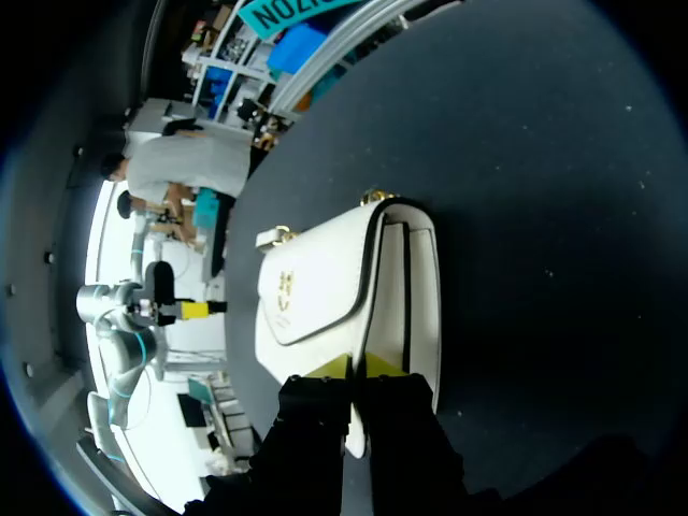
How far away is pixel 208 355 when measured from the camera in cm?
161.8

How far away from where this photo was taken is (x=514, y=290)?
0.335 feet

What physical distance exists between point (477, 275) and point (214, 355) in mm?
2192

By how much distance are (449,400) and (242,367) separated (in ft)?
1.783

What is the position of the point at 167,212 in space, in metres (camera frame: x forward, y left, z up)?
(1.102, 1.253, 0.369)

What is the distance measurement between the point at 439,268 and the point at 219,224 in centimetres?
143.8

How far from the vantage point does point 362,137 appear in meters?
0.214

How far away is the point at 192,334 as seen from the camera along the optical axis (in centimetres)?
198.3

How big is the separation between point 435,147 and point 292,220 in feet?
0.741

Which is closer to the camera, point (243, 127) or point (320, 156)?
point (320, 156)

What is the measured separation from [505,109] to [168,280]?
51.2cm

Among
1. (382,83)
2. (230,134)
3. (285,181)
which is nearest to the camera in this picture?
(382,83)

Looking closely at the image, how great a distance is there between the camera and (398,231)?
0.440 ft

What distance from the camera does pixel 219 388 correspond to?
175.8cm

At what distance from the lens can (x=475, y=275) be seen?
0.121m

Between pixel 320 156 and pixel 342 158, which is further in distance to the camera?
pixel 320 156

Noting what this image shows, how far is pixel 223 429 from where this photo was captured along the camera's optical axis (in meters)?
1.289

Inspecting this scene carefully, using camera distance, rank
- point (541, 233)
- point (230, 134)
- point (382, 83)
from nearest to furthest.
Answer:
point (541, 233), point (382, 83), point (230, 134)

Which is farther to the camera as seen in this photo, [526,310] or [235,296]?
[235,296]

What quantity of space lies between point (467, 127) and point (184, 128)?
3.553 meters

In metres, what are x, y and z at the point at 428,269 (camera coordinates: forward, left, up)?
(0.128, -0.042, -0.001)

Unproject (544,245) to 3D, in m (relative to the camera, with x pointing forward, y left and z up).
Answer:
(0.090, -0.100, 0.012)

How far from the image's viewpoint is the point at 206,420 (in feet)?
7.000
